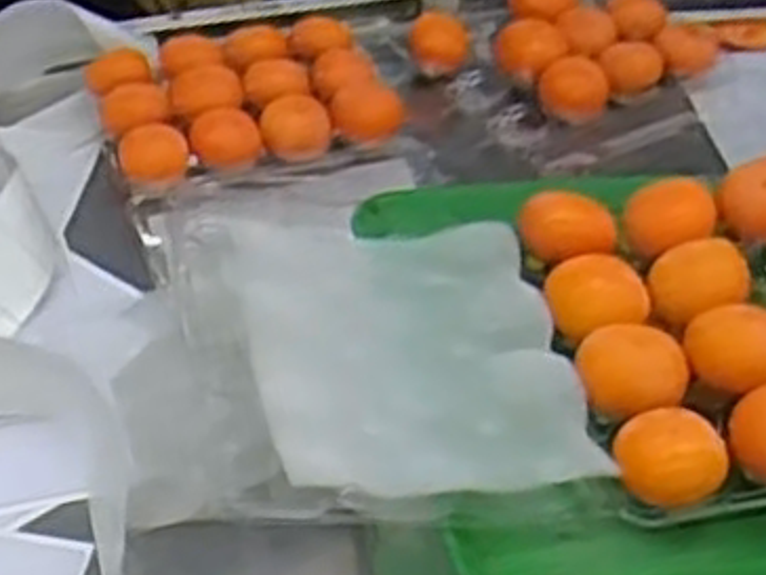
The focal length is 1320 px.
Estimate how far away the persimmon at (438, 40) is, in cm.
103.8
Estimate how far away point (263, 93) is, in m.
0.971
